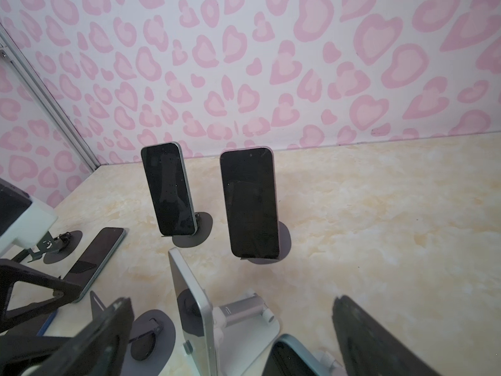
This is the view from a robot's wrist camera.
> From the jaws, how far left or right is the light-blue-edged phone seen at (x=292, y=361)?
right: 3.8 centimetres
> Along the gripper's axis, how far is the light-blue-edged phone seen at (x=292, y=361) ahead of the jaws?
around 0.6 centimetres
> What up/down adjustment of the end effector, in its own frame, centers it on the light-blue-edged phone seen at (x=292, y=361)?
down: 5.4 centimetres
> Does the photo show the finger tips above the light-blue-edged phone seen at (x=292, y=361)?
yes
